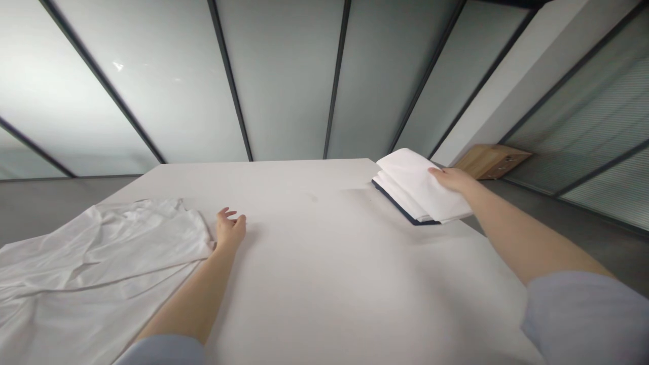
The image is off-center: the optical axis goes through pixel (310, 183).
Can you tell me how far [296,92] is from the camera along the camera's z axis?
1.58m

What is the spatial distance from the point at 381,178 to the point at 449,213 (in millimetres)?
310

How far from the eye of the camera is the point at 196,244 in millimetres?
395

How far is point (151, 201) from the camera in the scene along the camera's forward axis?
0.55 metres

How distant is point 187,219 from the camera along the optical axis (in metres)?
0.48

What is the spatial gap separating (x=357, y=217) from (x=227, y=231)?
0.39m

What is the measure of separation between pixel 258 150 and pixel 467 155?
311.0 centimetres

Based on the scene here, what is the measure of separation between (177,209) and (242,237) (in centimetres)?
30.5

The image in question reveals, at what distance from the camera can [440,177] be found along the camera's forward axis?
416mm

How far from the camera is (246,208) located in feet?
1.81

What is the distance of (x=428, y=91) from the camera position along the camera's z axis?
1785 mm

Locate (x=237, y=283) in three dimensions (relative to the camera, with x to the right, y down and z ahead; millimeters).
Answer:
(-157, 287, 340)

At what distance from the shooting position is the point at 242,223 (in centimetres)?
40.9

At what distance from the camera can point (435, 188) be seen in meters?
0.42

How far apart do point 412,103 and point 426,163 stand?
2.04 metres

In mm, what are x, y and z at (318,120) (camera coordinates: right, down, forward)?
(93, -971, 1827)

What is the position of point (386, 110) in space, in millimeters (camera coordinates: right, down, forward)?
(897, -1147, 1866)
